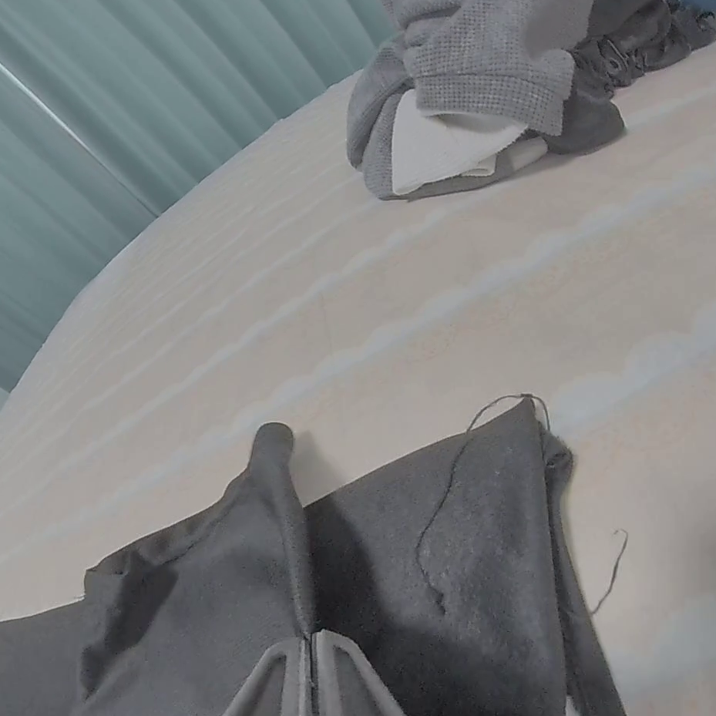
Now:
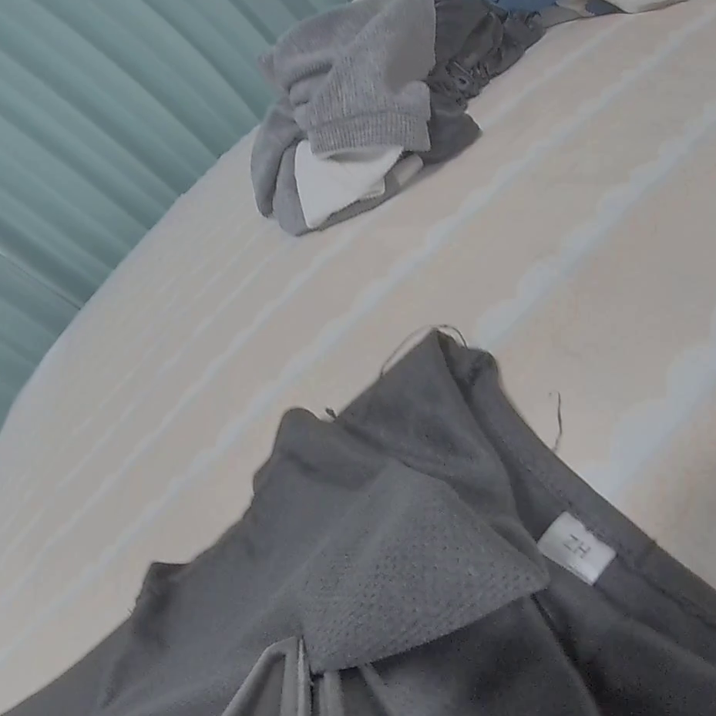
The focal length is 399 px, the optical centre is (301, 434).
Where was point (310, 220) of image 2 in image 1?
[397, 186]
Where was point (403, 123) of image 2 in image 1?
[534, 96]
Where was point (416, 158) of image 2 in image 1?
[541, 142]
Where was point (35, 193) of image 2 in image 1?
[132, 94]
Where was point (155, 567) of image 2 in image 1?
[127, 554]
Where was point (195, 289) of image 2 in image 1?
[262, 232]
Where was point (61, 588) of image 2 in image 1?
[59, 518]
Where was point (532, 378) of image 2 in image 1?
[604, 500]
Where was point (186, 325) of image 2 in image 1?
[241, 272]
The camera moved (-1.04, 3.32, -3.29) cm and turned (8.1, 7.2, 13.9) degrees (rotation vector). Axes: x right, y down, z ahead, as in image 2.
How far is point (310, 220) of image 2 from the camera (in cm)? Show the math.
In image 1: (397, 186)
Lens distortion: too large to triangulate
Estimated depth ≈ 28.5 cm
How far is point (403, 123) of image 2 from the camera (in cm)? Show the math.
In image 1: (534, 96)
Lens distortion: too large to triangulate
Estimated depth ≈ 20.9 cm
